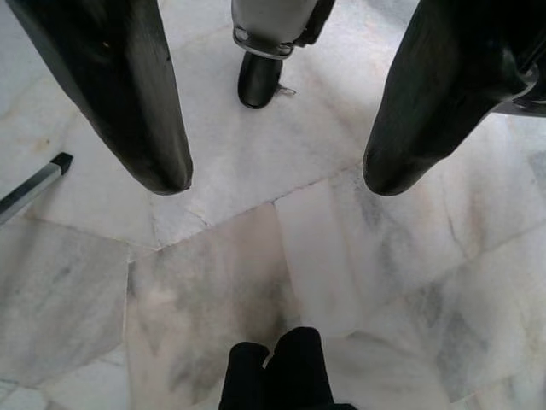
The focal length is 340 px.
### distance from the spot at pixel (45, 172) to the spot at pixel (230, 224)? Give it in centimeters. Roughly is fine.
33 cm.

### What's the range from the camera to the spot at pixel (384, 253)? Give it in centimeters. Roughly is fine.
68 cm.

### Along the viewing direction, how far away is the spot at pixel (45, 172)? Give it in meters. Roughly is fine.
0.57 m.

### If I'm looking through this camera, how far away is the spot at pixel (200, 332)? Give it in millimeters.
667 mm.

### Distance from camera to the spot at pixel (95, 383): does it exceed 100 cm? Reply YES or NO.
NO.

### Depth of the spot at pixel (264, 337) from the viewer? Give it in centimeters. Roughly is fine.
67 cm.

